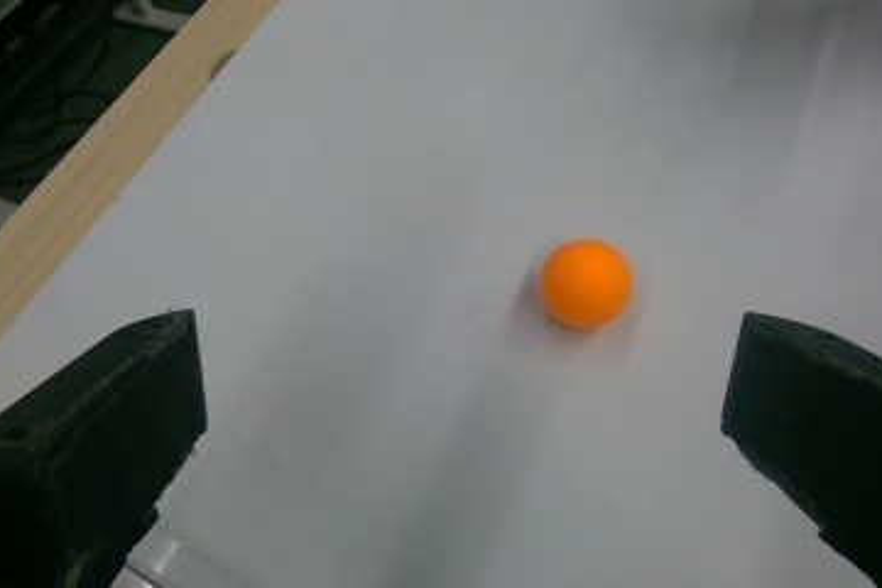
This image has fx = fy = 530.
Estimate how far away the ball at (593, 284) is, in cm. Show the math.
Actual span ≈ 4.1 cm
Edges: (537, 284), (633, 284)
Span in pixels = 633 − 537 = 96 px
Depth = focal length × actual span ÷ span in pixels = 530 × 4.1 ÷ 96 = 22.6 cm
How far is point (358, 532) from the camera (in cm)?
22.9
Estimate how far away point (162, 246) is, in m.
0.321
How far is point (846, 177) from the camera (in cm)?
27.2
